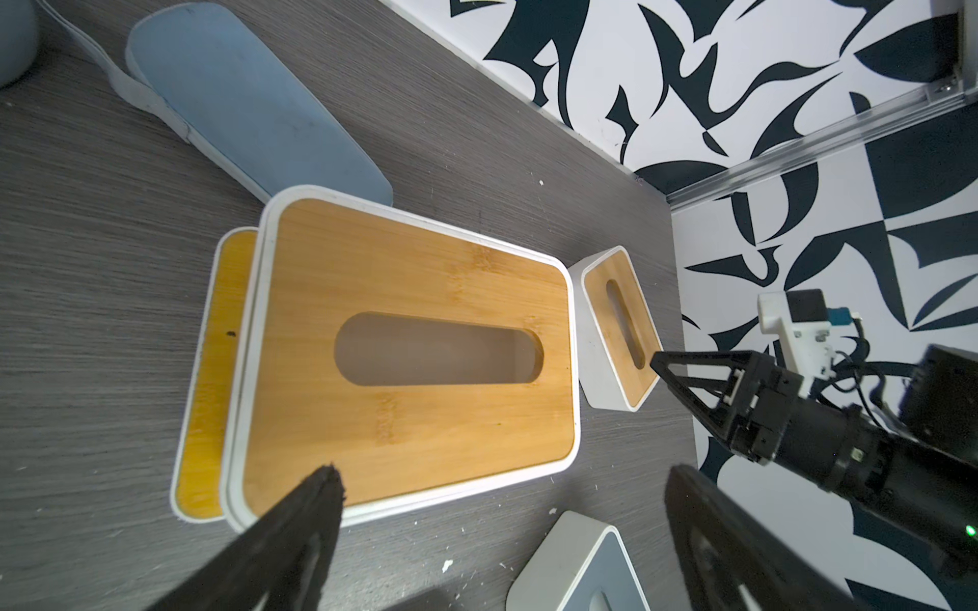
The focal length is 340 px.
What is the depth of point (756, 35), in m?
0.45
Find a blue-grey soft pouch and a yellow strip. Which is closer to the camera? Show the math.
Blue-grey soft pouch: pixel (254, 100), depth ≈ 23.4 cm
Yellow strip: pixel (211, 370), depth ≈ 15.8 cm
Comparison: 15.8 < 23.4
Answer: yellow strip
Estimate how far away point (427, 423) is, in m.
0.16
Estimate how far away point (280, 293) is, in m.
0.13
